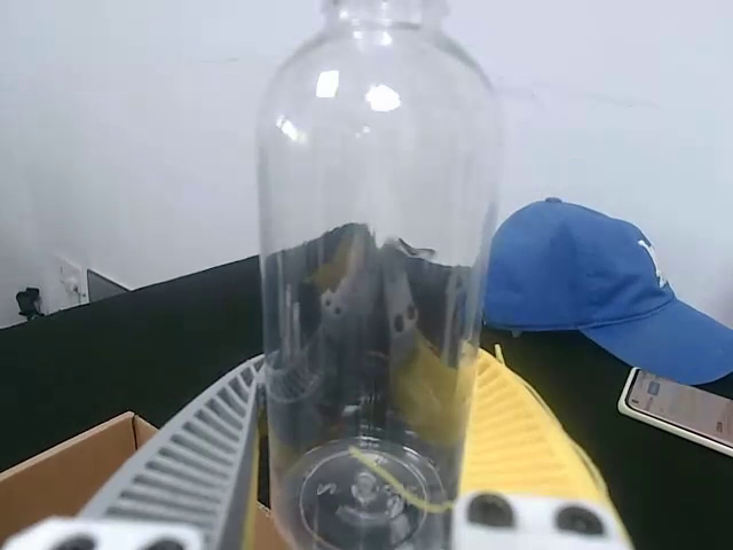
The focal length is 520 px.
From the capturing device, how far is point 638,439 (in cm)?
39.7

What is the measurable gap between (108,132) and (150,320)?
2.365ft

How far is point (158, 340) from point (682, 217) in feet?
1.66

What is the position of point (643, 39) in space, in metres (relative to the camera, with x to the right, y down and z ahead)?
(0.258, -0.203, 0.464)

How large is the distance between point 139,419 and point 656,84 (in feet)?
1.62

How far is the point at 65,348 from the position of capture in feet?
1.55

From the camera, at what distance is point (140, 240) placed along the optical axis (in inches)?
45.40

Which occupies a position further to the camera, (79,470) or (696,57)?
(696,57)

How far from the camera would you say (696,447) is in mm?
393

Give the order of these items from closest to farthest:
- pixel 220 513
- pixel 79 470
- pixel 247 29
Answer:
1. pixel 220 513
2. pixel 79 470
3. pixel 247 29

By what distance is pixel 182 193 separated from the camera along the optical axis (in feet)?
3.28

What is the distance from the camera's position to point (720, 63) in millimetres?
432

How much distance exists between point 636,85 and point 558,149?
8.8 centimetres

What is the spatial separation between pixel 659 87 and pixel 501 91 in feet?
0.49

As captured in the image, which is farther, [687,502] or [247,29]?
[247,29]

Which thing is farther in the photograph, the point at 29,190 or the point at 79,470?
the point at 29,190

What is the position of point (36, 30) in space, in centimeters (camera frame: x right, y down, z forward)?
(-70.1, -52.2, 114.3)

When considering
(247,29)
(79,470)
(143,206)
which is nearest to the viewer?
(79,470)

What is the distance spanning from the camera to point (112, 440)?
0.908ft

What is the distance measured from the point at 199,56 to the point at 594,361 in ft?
2.44

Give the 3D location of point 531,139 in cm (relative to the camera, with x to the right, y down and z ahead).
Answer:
(18.7, -13.5, 54.7)

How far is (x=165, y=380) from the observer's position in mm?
436

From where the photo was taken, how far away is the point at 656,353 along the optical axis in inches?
18.52
